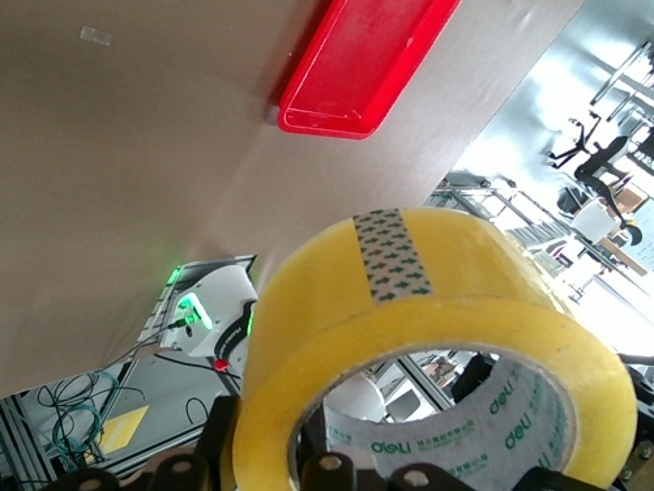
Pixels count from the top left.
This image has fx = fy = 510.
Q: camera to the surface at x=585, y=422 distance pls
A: Roughly 13.3 cm.
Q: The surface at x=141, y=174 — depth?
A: 67.0 cm or so.
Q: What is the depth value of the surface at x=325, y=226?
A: Roughly 116.2 cm from the viewpoint.
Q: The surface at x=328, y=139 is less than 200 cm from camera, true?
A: yes
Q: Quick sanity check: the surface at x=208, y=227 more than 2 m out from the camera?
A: no
